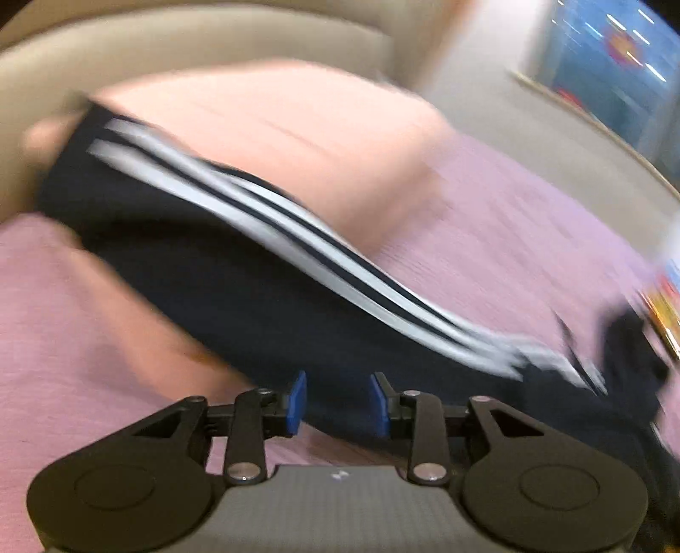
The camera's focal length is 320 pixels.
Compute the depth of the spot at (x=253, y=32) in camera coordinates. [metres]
0.625m.

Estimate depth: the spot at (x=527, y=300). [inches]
19.0in.

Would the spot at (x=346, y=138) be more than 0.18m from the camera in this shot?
Yes.

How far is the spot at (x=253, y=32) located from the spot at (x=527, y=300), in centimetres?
94.4cm.

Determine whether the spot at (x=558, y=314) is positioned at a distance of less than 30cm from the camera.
No.

